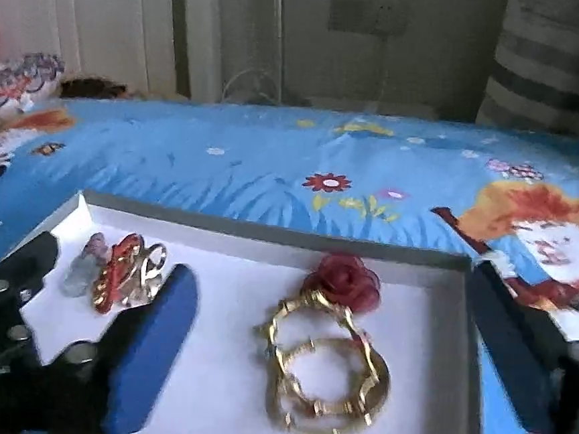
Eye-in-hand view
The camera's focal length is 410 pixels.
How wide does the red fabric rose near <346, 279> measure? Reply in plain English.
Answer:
That'd be about 42 mm.
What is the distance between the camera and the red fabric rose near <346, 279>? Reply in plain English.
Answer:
It's 231 mm away.
